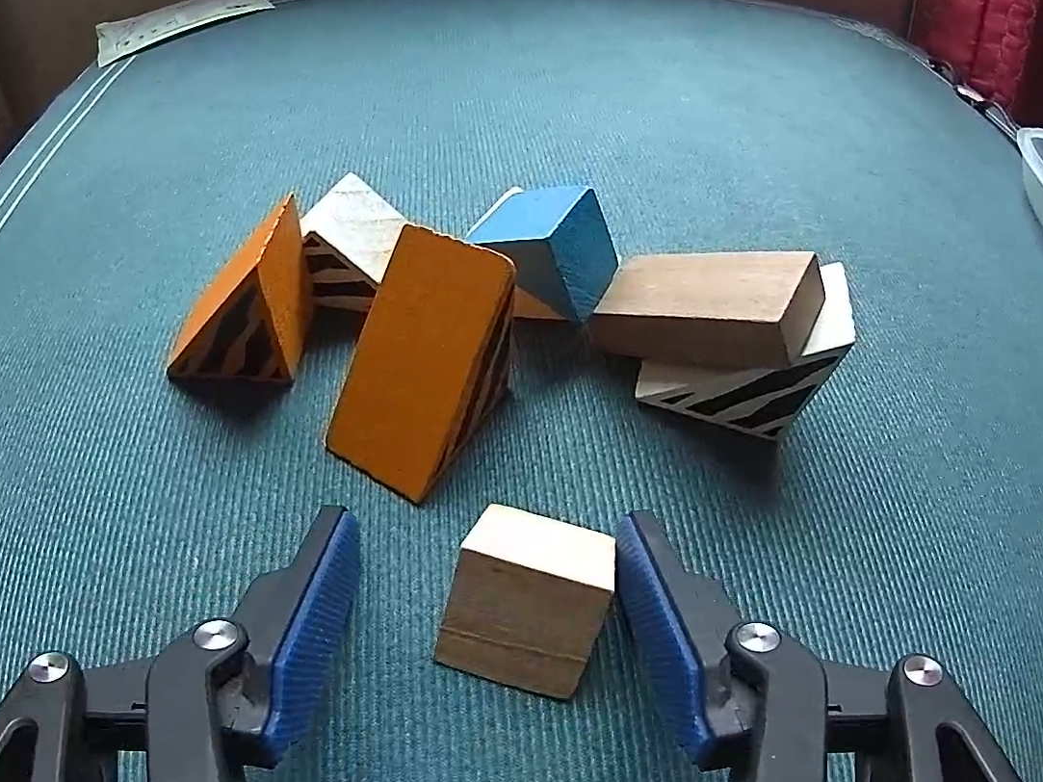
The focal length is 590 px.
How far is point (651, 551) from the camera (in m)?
0.100
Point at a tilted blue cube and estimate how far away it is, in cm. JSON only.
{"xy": [556, 253], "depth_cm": 14.2}
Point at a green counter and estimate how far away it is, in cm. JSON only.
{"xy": [676, 118], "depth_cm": 26.3}
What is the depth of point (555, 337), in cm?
16.9
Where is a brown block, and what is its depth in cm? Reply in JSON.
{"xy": [710, 306], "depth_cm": 13.0}
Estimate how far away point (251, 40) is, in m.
0.339
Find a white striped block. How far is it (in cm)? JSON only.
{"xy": [349, 253], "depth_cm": 15.8}
